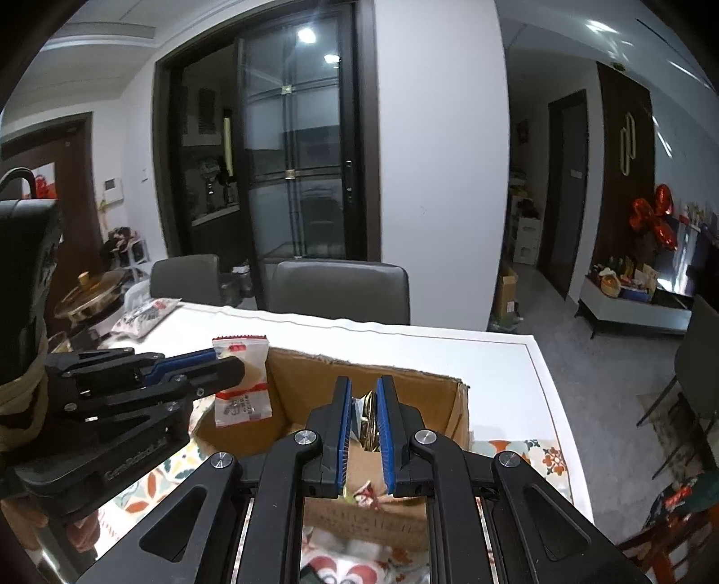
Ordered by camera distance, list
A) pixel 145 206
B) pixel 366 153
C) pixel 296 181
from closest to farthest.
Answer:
pixel 366 153, pixel 296 181, pixel 145 206

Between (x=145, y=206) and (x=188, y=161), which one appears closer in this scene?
(x=145, y=206)

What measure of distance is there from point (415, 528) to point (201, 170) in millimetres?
3200

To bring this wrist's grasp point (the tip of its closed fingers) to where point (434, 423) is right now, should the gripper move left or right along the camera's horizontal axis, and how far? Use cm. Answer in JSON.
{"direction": "right", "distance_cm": 8.1}

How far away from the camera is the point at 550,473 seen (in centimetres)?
27.1

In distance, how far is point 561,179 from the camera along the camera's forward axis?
2.235 m

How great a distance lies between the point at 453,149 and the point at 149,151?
1.934 m

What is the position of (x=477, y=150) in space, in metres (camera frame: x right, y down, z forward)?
(0.505, -0.705, 1.004)

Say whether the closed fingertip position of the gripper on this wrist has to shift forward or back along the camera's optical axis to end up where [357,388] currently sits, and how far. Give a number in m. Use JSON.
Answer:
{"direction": "forward", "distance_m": 0.163}

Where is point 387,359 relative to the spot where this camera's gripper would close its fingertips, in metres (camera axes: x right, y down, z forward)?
(0.044, 0.059, 0.397)

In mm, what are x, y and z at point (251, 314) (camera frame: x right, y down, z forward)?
(-295, 14, 687)

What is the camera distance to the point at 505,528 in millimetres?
46

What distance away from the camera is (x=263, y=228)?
154.4 cm

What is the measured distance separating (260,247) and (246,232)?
0.136 m

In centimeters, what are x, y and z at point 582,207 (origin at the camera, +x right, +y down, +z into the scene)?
(198.6, -93.0, 180.7)

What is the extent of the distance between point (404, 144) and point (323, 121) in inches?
18.09

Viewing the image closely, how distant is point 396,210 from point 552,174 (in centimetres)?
253.1

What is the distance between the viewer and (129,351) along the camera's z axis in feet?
0.417

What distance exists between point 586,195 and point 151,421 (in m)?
2.830

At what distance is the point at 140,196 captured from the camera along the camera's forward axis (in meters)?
1.438

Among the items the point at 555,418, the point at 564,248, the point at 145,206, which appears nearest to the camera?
the point at 555,418

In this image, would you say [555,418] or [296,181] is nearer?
[555,418]

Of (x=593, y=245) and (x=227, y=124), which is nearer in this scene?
(x=593, y=245)

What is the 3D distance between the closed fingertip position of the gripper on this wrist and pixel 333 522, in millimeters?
169

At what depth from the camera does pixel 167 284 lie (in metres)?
0.826

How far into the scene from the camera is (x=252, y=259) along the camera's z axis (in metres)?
1.639

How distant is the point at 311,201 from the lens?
1.400 metres
